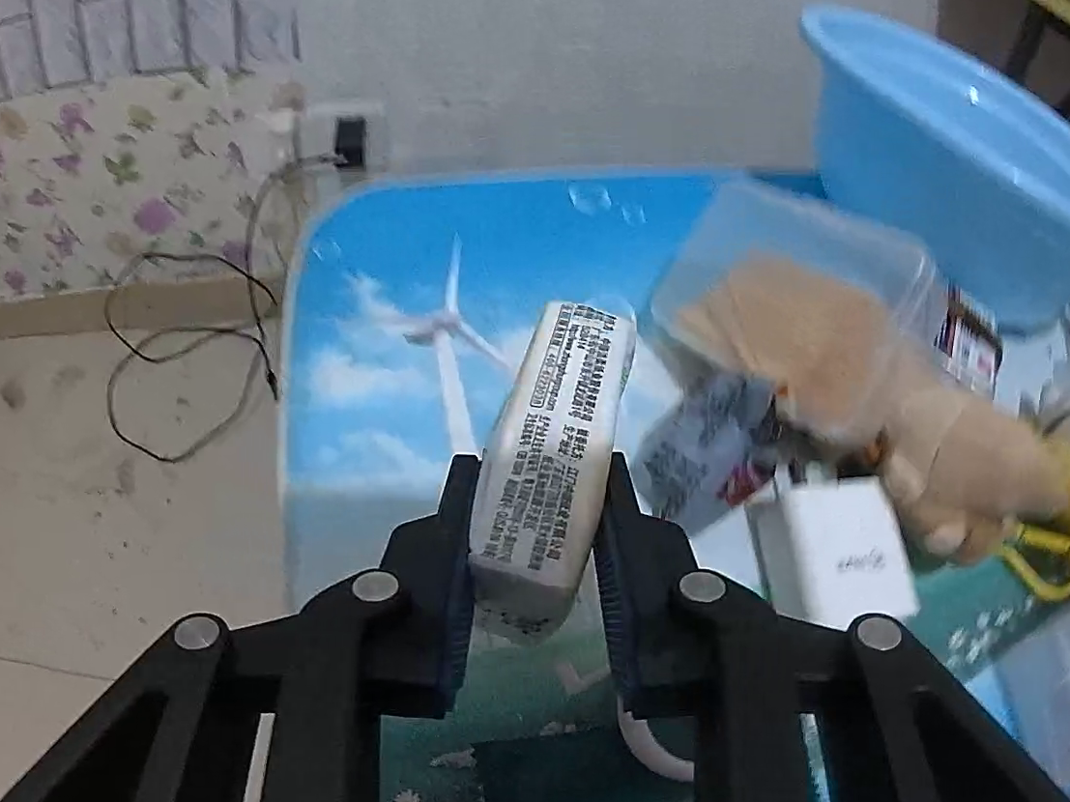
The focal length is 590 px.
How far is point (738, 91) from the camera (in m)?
0.772
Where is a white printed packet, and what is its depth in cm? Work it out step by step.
Position in the image: (552, 446)
Edges: (483, 459), (605, 483)
Apparent span = sqrt((605 - 483)**2 + (483 - 459)**2) = 124 px
Physical span ~ 2.3 cm
Distance from the camera = focal length * physical span / apparent span = 590 * 2.3 / 124 = 10.9 cm
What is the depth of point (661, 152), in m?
0.835
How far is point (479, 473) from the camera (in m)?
0.107
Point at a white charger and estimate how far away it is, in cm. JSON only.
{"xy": [837, 543], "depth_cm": 14.0}
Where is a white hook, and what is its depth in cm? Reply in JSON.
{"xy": [653, 747], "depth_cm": 11.7}
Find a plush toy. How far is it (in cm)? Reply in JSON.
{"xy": [1012, 446], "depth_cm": 12.9}
